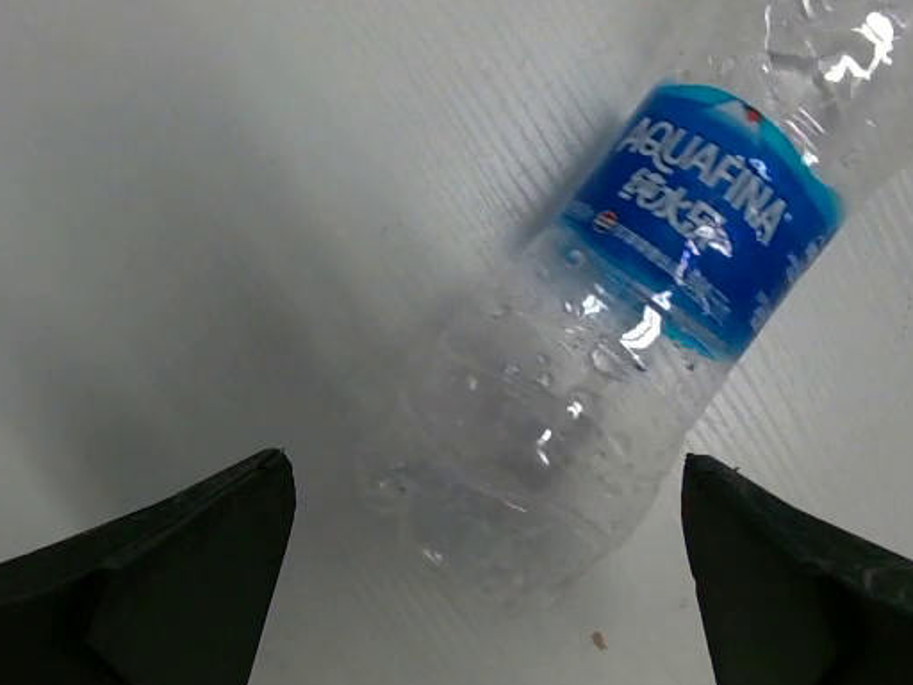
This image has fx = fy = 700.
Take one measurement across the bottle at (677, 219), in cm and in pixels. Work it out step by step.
Physical span ≈ 5.4 cm
Edges: (603, 163), (782, 299)
Span in pixels = √((782 − 603)² + (299 − 163)²) = 225 px
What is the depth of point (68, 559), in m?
0.088
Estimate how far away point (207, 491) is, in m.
0.117
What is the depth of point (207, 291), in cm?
19.6
